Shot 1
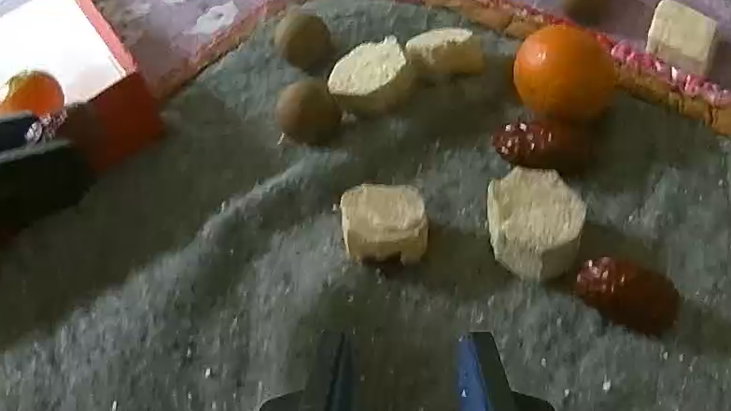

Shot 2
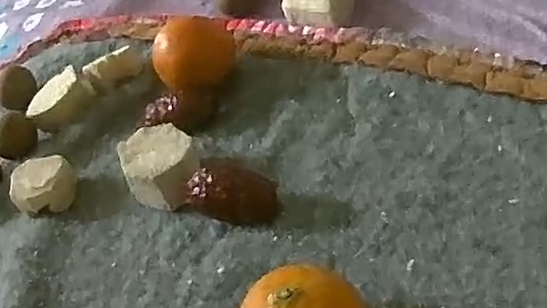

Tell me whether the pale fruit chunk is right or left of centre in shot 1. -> right
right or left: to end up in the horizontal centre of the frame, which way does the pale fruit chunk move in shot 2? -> right
